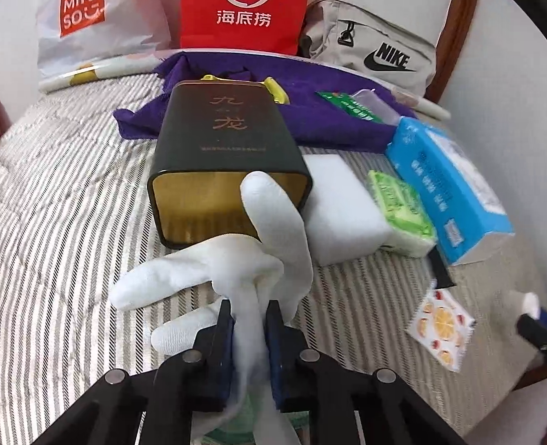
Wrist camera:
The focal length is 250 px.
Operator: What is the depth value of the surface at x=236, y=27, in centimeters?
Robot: 35.5 cm.
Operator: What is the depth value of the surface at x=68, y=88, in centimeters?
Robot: 27.5 cm.
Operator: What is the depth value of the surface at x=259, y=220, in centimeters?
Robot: 10.6 cm.
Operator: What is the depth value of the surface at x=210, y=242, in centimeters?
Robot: 12.5 cm.
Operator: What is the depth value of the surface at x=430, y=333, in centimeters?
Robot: 14.4 cm.
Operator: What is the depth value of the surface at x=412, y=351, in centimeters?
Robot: 13.5 cm.
